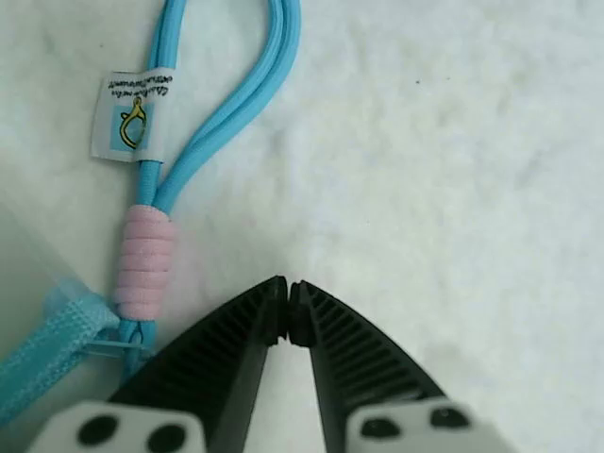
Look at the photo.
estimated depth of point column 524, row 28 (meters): 0.18
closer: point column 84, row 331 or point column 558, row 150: point column 84, row 331
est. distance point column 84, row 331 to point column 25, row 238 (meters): 0.05
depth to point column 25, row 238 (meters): 0.16
